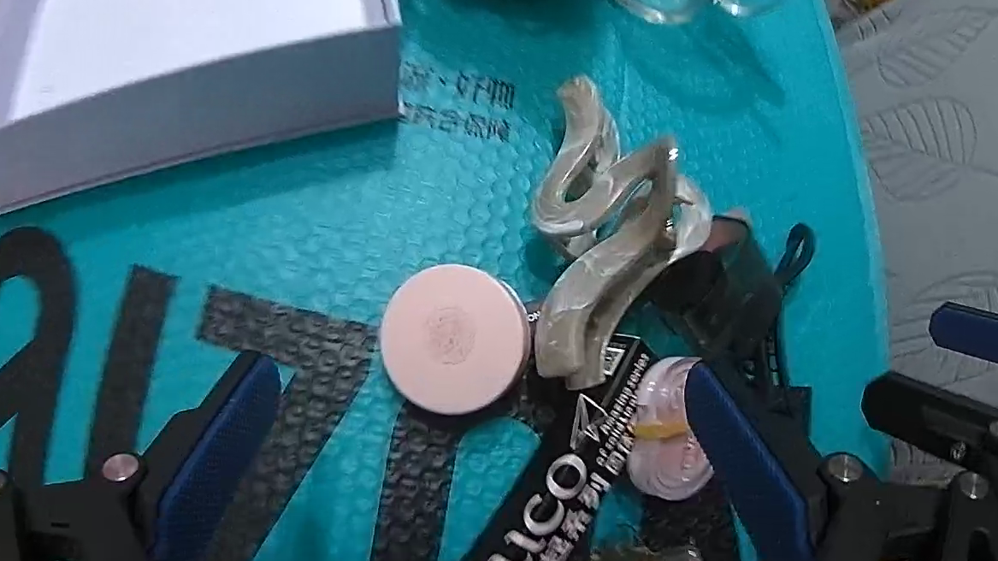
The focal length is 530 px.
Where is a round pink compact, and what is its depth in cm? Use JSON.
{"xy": [455, 344], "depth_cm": 16.8}
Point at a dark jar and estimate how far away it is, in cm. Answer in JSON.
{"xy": [720, 292], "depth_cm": 18.5}
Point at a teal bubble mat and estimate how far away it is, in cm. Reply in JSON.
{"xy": [310, 228], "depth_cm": 20.6}
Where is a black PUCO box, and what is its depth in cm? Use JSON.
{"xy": [549, 493], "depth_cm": 15.5}
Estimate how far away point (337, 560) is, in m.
0.155
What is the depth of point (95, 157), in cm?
18.1
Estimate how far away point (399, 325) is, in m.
0.174
